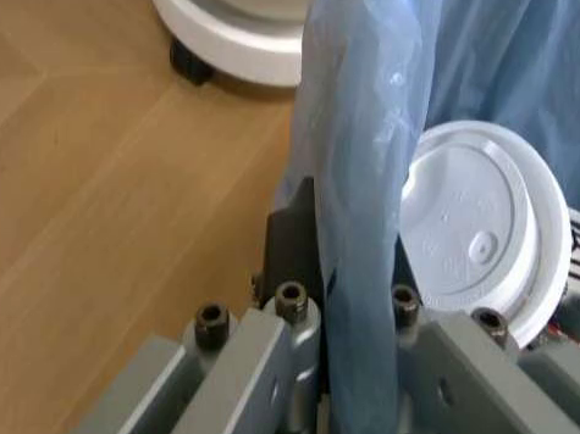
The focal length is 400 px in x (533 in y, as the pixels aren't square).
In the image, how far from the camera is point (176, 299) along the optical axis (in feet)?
1.52

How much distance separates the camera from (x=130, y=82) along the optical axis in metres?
0.56

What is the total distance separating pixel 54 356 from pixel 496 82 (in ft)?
1.53

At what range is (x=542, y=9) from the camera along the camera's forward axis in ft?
0.55

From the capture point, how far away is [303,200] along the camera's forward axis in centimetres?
12.0

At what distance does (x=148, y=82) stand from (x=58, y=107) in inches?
4.84

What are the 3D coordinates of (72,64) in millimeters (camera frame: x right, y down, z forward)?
(-313, -166, 566)

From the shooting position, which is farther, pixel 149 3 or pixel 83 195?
pixel 149 3

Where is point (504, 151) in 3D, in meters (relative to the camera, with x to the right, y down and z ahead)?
(0.092, -0.021, 0.167)

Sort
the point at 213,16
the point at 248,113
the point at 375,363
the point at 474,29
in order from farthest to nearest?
the point at 248,113, the point at 213,16, the point at 474,29, the point at 375,363

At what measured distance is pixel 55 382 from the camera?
431 mm

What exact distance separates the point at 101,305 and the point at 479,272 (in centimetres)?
42.5

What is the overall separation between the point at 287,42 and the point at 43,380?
38.8cm

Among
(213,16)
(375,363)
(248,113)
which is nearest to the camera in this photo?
(375,363)

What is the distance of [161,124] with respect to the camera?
0.54 m

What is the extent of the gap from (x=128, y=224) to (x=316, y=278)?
0.44m

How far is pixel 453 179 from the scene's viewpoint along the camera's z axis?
17.1 centimetres

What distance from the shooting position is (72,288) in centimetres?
46.2

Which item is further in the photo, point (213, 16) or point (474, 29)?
point (213, 16)

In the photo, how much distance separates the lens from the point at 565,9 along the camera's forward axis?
16.7cm

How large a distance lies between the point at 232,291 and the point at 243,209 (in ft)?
0.27

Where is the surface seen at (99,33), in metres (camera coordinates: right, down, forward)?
(-0.284, -0.206, 0.586)

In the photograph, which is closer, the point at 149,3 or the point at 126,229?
the point at 126,229
